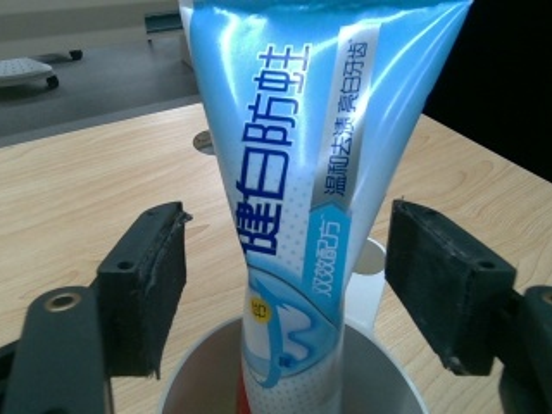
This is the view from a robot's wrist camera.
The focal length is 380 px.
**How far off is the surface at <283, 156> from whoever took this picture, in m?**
About 0.072 m from the camera.

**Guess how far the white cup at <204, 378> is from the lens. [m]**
The depth is 0.119 m.

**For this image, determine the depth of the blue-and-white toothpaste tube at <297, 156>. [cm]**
It's roughly 7.1 cm from the lens.

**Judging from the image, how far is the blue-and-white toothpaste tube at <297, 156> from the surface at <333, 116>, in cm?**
It comes to 1.0 cm.

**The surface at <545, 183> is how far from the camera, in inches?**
14.8 in.

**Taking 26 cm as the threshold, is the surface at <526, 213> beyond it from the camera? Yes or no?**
yes

